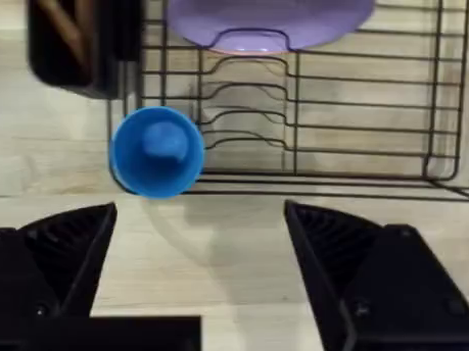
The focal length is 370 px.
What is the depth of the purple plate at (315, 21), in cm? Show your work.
Physical size ~ 17.2 cm
Edge pixels: (172, 26), (358, 26)
Size in the image = 358 - 172 = 186 px
Distance = focal length * physical size / size in the image = 370 * 17.2 / 186 = 34.2 cm
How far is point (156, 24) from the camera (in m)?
0.414
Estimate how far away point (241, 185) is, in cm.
43.6
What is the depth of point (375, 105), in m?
0.437
